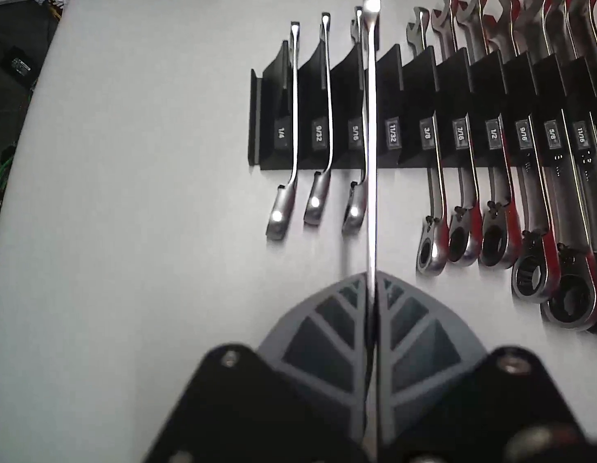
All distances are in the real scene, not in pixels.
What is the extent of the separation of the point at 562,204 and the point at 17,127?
143.2cm

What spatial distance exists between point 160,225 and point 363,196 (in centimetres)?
10.3

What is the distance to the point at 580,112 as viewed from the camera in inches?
7.37

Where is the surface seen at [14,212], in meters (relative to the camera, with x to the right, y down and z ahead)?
(-0.152, -0.007, 0.214)

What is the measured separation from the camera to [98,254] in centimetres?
20.9

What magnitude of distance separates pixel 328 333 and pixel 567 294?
0.541 ft

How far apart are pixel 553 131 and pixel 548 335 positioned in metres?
0.111

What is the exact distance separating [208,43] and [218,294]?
0.143 meters

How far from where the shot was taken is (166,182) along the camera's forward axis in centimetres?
21.5

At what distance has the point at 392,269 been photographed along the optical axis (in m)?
0.204

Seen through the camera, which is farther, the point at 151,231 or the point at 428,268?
the point at 151,231

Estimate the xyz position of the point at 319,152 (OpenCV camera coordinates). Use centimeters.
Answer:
(0.9, -3.8, 19.5)

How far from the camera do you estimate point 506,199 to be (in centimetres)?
19.4

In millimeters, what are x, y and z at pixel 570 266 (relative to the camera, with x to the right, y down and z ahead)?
(138, 22, 184)

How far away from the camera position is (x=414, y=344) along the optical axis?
87 mm

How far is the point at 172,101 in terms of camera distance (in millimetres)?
222

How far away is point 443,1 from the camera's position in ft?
0.759

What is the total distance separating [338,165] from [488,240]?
3.50 inches

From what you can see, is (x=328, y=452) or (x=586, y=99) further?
(x=586, y=99)

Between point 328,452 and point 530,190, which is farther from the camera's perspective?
point 530,190

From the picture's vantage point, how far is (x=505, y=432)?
0.193 feet
